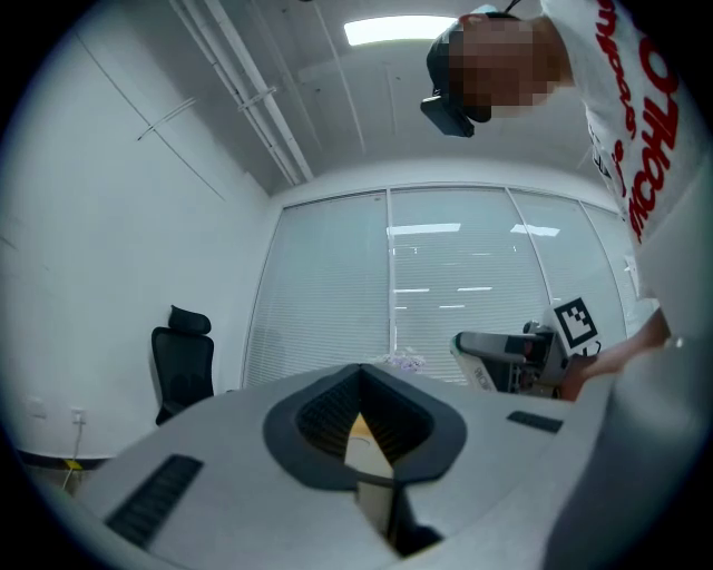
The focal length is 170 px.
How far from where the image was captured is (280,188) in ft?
5.104

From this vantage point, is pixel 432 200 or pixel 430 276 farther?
pixel 432 200

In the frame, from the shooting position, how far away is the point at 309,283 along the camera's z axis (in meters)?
1.112

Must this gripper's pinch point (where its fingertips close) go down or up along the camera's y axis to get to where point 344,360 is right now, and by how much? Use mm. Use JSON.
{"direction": "down", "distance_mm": 371}

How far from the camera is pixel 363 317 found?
958mm

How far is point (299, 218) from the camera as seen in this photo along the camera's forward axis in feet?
4.404

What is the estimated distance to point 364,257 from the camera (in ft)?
3.556

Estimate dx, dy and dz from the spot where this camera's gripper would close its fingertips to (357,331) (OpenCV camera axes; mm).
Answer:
(-2, 212, 829)

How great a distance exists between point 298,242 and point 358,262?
0.531 m

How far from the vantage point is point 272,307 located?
3.653 feet

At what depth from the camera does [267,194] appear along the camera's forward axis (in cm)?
152.3

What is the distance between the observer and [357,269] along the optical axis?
41.97 inches

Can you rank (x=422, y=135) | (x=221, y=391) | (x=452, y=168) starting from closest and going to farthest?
(x=221, y=391) < (x=452, y=168) < (x=422, y=135)

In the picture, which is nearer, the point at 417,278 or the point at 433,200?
the point at 417,278

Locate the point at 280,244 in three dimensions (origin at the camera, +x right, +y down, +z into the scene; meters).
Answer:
(-0.619, -0.332, 1.293)

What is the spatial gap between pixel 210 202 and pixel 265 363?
48.34 inches

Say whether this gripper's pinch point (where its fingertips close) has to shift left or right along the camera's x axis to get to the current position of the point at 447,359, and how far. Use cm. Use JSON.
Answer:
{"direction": "right", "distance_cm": 46.6}

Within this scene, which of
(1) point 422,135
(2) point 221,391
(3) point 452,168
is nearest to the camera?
(2) point 221,391

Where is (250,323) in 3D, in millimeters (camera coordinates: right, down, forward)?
(-768, 281, 1093)

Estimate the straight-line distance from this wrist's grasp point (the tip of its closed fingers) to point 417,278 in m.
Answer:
0.918

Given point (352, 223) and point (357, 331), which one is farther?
point (352, 223)

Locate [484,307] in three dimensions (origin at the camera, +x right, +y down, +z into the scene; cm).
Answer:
(71.5, 12.9, 80.6)

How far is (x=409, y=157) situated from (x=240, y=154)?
1.553 metres

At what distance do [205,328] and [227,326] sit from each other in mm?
209

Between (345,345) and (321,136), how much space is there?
213.4 centimetres

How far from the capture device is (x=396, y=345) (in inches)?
33.80

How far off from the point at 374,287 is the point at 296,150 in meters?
1.343
